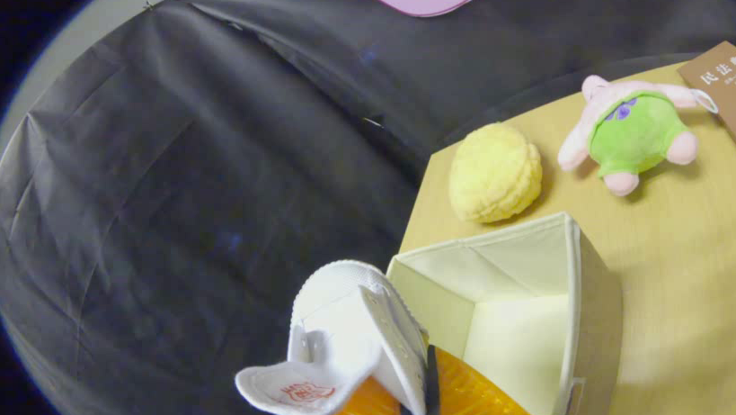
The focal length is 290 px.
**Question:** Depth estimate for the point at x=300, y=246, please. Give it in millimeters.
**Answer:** 772

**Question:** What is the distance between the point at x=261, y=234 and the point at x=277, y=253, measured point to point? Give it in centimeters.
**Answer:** 6.9

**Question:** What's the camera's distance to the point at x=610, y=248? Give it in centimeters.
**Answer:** 25.2

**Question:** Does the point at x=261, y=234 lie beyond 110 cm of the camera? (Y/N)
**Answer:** N

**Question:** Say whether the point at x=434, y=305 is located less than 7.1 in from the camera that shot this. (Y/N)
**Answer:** N

